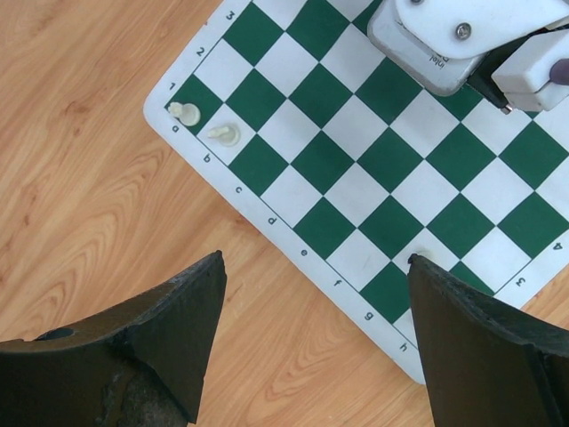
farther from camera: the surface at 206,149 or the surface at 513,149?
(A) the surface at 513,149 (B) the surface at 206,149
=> (B)
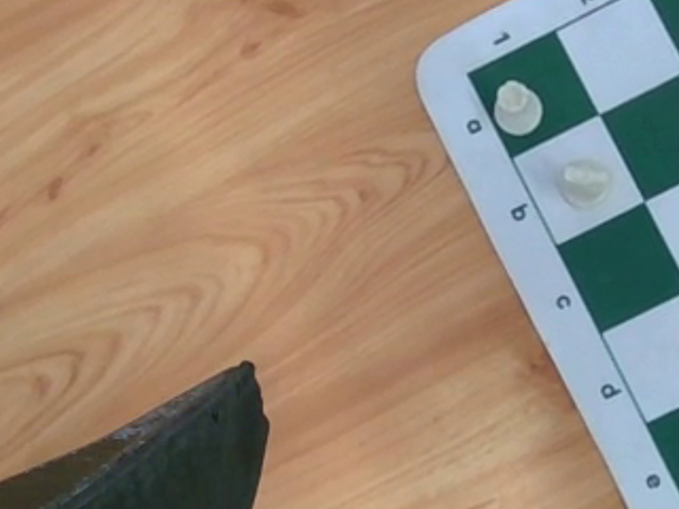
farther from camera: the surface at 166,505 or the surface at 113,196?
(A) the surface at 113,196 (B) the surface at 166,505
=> (A)
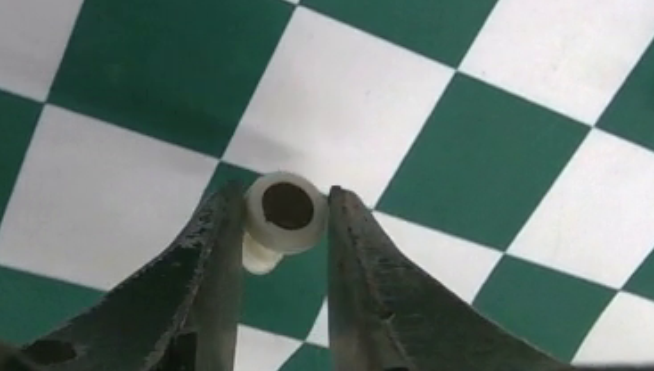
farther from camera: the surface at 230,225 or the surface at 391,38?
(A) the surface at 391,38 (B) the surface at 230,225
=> (A)
